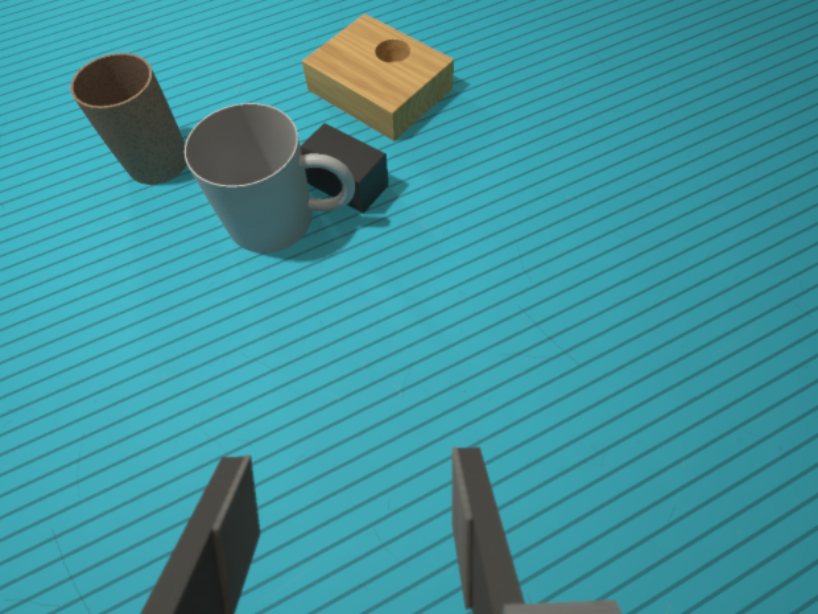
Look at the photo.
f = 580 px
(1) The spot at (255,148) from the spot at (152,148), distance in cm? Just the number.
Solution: 9
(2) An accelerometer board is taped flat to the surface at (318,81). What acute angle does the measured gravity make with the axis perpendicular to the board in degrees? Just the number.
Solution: 90
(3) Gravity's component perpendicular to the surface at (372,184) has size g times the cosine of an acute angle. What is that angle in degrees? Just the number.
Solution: 90
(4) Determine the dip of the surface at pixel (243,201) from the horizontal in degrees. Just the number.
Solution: 88
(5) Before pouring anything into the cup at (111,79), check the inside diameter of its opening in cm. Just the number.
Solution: 6
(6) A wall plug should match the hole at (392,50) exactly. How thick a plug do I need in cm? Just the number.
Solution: 3
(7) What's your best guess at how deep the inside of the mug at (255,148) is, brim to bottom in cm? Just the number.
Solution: 8
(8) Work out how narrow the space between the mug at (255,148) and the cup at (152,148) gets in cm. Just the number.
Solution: 6
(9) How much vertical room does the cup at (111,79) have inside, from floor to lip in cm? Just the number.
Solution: 8
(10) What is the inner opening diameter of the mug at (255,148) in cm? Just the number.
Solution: 8
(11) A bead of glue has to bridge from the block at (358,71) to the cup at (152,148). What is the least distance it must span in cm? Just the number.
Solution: 13
